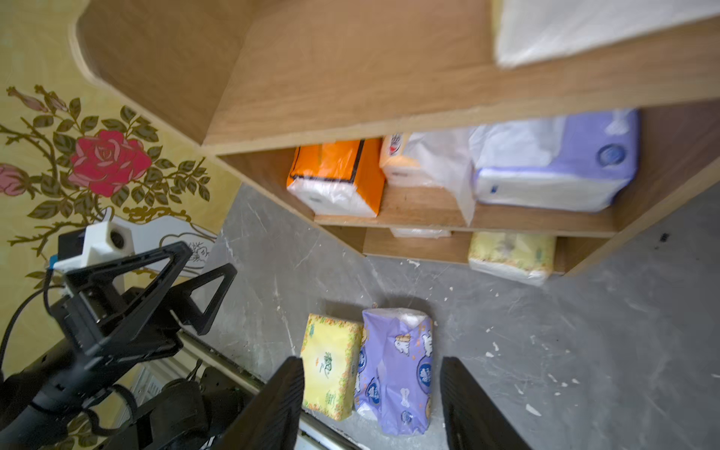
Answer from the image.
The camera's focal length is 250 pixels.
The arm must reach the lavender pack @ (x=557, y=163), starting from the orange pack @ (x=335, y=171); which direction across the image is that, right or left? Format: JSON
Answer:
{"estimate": "right"}
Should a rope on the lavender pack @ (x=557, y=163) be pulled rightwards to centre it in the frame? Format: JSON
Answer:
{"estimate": "no"}
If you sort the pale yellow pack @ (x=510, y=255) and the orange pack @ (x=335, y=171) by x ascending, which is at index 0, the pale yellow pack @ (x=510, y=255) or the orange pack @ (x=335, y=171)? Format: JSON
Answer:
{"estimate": "the orange pack"}
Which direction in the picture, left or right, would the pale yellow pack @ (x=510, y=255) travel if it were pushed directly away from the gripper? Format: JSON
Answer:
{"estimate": "right"}
